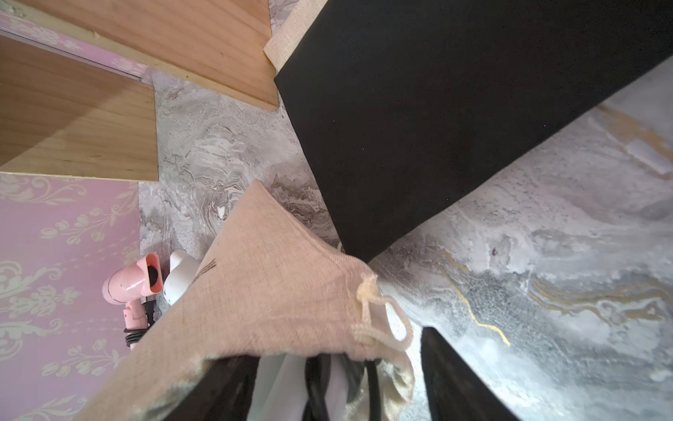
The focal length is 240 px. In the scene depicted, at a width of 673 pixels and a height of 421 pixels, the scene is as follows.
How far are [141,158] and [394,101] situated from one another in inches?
21.36

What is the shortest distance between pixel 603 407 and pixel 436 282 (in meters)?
0.099

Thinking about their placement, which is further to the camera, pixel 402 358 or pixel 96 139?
pixel 96 139

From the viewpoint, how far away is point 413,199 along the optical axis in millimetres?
162

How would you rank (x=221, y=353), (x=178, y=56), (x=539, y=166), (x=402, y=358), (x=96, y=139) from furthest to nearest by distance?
1. (x=96, y=139)
2. (x=178, y=56)
3. (x=539, y=166)
4. (x=402, y=358)
5. (x=221, y=353)

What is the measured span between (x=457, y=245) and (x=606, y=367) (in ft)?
0.298

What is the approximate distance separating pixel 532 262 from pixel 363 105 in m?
0.153

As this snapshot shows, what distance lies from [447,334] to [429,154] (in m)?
0.122

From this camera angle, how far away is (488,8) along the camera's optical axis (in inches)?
5.56

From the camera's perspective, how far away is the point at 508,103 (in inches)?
5.24

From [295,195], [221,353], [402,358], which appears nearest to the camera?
[221,353]

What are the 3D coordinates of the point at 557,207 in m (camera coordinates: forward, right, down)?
(0.141, 0.129, -0.002)

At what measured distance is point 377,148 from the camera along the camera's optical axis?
0.608 ft

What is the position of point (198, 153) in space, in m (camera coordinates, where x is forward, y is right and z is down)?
(0.405, -0.233, -0.089)

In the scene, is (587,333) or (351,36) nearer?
(587,333)

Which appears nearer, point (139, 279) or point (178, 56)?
point (178, 56)

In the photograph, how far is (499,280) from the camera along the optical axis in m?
0.159

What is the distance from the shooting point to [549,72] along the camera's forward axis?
0.401 feet

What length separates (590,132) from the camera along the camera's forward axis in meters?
0.132

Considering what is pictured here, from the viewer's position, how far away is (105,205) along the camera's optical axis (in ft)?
1.922

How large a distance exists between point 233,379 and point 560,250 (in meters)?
0.177

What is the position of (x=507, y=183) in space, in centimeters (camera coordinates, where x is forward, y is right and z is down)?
(15.5, 11.0, -1.6)

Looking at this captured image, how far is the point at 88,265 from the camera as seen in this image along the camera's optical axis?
1.823 feet
